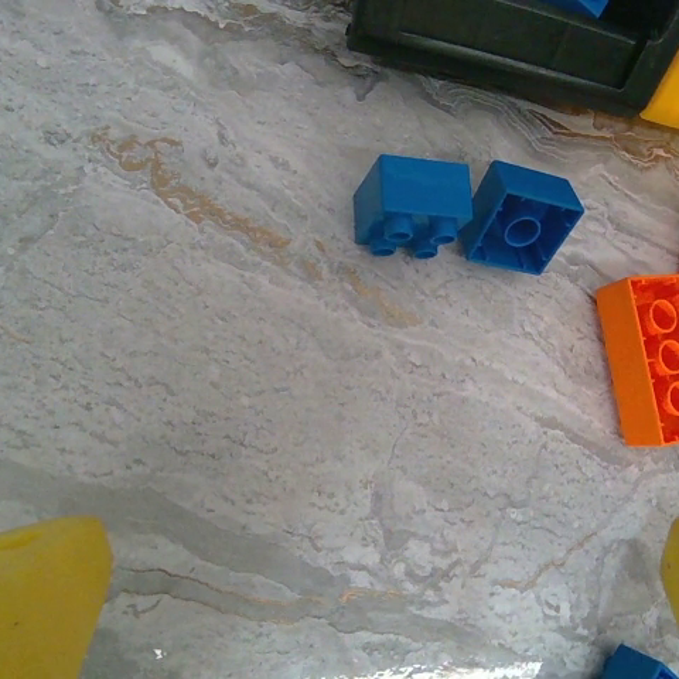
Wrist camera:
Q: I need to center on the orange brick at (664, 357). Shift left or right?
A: Right
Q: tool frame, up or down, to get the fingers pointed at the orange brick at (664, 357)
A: Down
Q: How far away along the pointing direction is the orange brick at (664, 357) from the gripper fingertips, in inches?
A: About 4.8 inches
